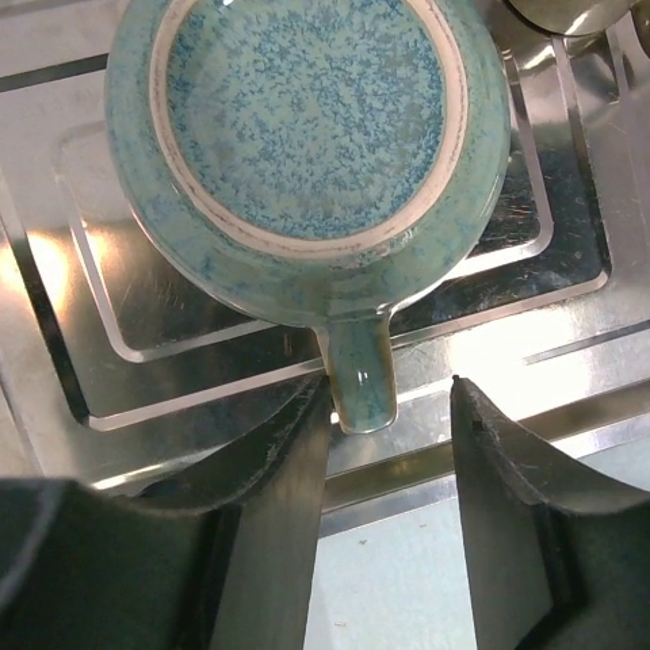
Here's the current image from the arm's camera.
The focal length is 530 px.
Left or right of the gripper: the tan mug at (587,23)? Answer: right
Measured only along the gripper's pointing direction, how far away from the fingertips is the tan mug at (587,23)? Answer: 0.135 metres
